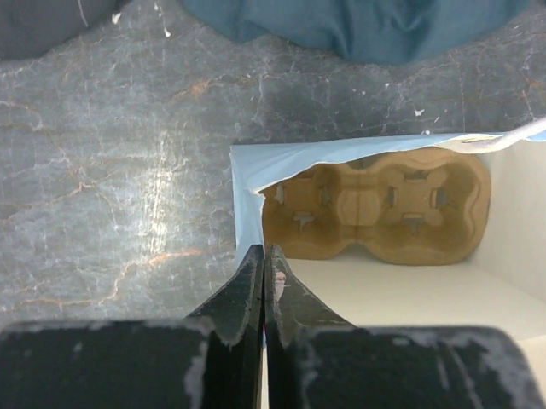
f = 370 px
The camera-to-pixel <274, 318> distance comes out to eight centimetres.
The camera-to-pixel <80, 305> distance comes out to thirty-nine centimetres.
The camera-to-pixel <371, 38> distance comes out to thirty-six centimetres.
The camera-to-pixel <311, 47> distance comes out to thirty-five centimetres.
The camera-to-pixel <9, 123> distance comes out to thirty-five centimetres.
